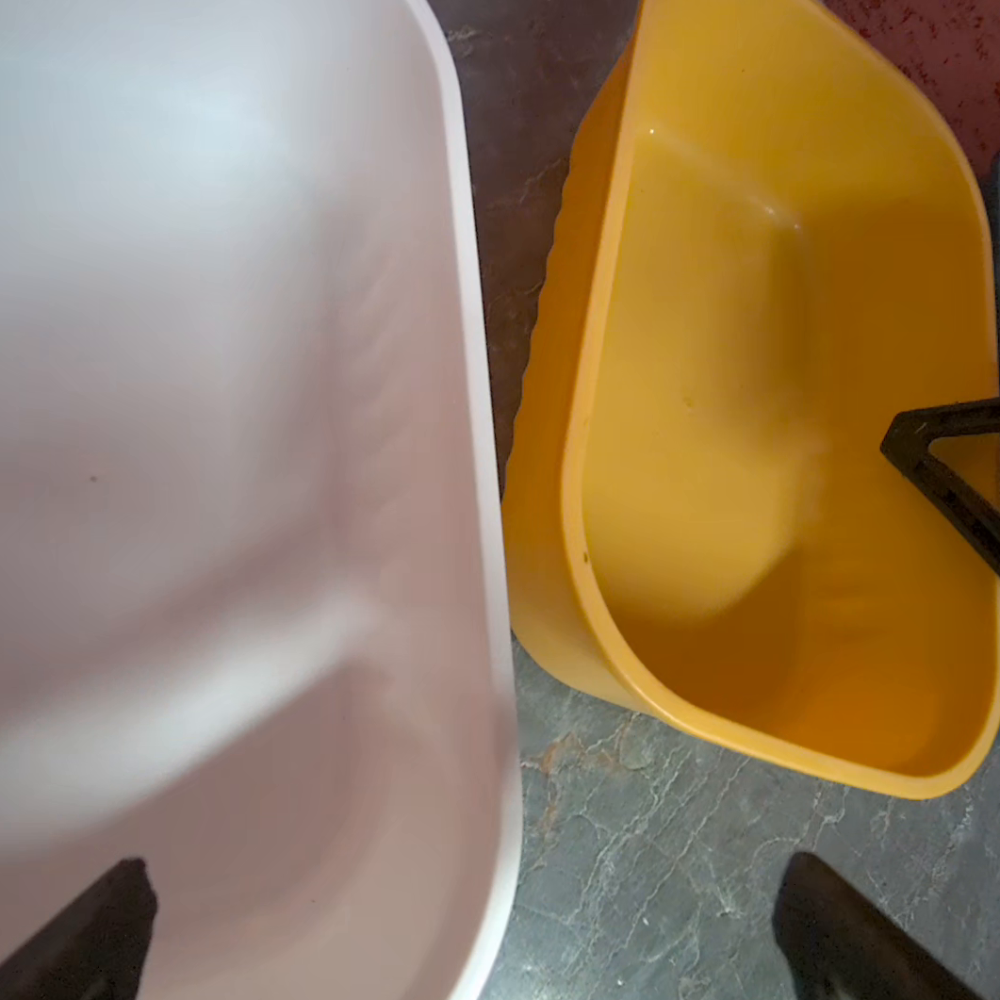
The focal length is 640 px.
I'm trying to aim at the white container at pixel [478, 464] — tell me the sideways and up/down shift. [m] right: 0.004 metres, up: 0.039 metres
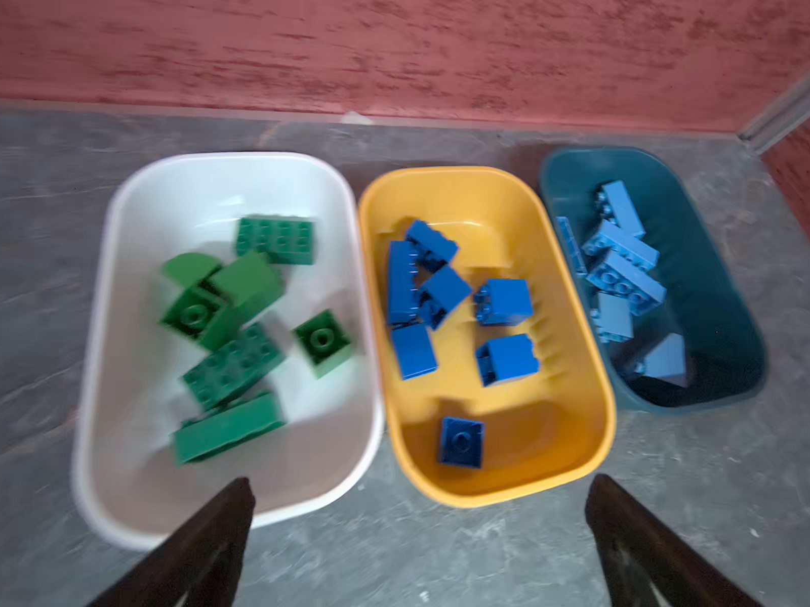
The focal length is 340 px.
I'm trying to aim at the yellow tub at pixel [490, 201] — tell me the sideways and up/down shift. [m] right: 0.073 metres, up: 0.020 metres
